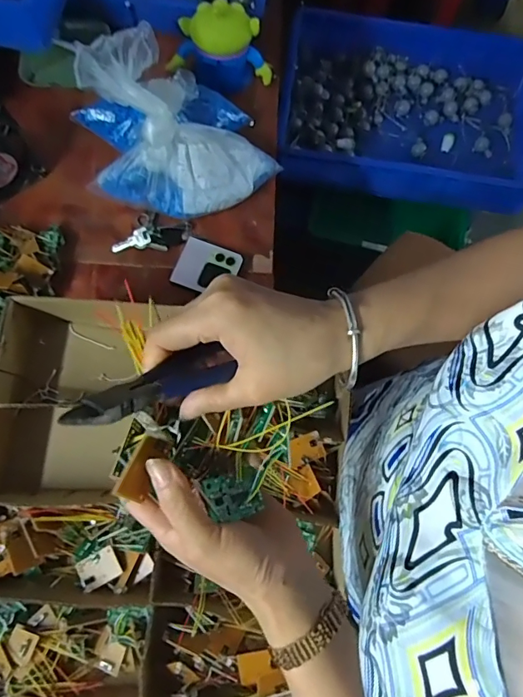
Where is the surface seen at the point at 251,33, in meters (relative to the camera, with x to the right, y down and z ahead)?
(-0.016, -0.493, 0.734)

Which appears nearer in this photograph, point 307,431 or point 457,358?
point 457,358

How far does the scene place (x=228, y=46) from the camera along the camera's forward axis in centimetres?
74.3

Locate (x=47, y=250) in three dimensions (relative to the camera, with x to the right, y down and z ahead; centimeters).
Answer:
(-31.7, -14.5, 69.4)

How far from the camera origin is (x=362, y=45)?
1.291m

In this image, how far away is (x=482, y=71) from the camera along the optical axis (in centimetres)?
128.9

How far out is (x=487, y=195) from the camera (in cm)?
110.7

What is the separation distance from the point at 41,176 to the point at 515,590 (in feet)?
2.708

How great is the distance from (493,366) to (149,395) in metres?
0.172

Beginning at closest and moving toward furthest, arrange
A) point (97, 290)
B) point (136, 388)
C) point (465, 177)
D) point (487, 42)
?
point (136, 388), point (97, 290), point (465, 177), point (487, 42)

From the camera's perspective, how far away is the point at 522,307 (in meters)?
0.224

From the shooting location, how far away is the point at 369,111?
1235 mm

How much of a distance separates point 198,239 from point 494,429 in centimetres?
57.4

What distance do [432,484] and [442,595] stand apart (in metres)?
0.050

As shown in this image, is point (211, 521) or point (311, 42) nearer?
point (211, 521)

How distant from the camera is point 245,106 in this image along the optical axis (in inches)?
31.97

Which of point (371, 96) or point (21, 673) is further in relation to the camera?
point (371, 96)

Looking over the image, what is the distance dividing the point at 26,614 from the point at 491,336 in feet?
1.715

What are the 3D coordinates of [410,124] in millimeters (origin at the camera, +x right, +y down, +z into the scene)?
(391, -591, 1236)

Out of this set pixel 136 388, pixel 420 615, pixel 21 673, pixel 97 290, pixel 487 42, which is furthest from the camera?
pixel 487 42

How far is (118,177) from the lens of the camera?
2.276 feet

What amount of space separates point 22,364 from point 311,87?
3.460 feet

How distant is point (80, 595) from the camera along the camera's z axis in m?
0.468
